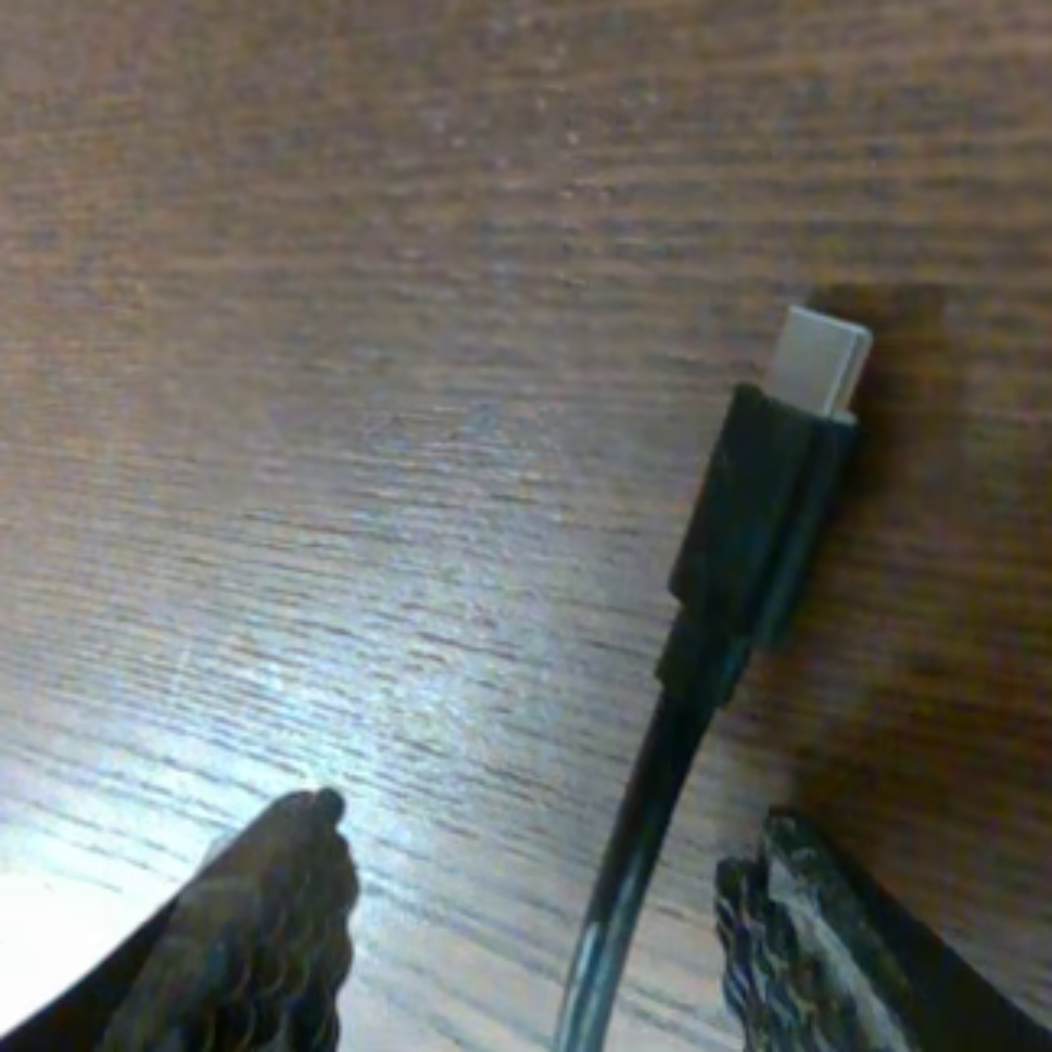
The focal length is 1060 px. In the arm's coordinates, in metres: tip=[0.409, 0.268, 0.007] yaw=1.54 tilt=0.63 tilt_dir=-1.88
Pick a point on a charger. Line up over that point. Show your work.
Charger: pixel (763, 516)
Going straight down, the gripper lands at: (639, 771)
Gap right in the image ≈ 0.015 m
Gap up in the image ≈ 0.032 m
Image right, in the arm's axes = (cos(yaw), sin(yaw)) = (cos(1.54), sin(1.54)) = (0.031, 1.000)
Image up, in the arm's axes = (-sin(yaw), cos(yaw)) = (-1.000, 0.031)
Move = gap right × image right + gap up × image up = 0.015 × (0.031, 1.000) + 0.032 × (-1.000, 0.031) = (-0.032, 0.016) m
Target = tip + move = (0.409, 0.268) + (-0.032, 0.016) = (0.377, 0.284) m
Length of the move = √((-0.032)² + 0.016²) = 0.036 m
Already lined up (within 0.02 m)? 0.036 ≥ 0.02, so no
